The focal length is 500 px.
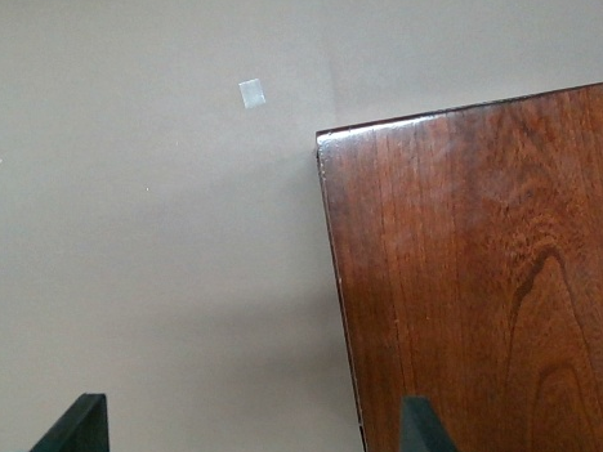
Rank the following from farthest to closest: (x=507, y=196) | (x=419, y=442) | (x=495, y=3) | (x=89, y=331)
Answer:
(x=89, y=331)
(x=495, y=3)
(x=507, y=196)
(x=419, y=442)

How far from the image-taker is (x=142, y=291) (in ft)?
1.961

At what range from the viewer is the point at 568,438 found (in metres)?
0.389

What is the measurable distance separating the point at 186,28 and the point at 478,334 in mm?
450

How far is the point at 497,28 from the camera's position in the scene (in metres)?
0.566

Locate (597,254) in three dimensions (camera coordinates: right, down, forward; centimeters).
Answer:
(21.6, 2.1, 37.3)

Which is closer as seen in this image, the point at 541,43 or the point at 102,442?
the point at 102,442

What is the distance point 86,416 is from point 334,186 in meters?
0.264

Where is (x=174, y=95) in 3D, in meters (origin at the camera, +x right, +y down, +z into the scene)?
(-0.149, -0.152, 0.577)

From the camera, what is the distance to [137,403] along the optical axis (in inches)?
23.99

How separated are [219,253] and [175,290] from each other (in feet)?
0.233

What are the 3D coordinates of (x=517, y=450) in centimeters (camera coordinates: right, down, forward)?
(16.7, 17.4, 39.0)

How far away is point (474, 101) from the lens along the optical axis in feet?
1.881

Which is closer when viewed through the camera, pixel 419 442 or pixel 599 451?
pixel 419 442

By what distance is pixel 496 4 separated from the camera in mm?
564

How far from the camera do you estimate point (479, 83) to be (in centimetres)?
57.2

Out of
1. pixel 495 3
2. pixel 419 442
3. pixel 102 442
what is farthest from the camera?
pixel 495 3

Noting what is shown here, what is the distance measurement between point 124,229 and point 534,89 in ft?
1.644

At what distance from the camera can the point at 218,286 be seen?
1.955 feet

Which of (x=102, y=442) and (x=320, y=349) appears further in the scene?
(x=320, y=349)

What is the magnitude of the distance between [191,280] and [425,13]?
1.341 ft

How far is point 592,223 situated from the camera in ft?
1.217

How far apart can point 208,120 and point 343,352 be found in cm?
31.8
